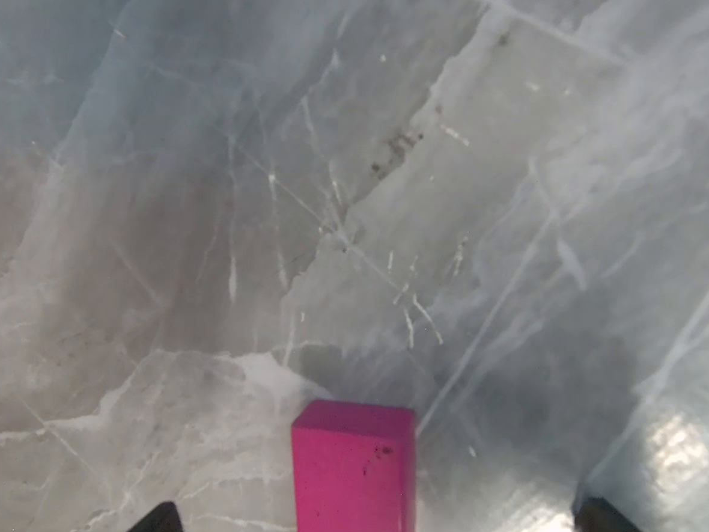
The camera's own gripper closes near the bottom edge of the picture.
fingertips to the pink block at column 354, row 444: 2 cm
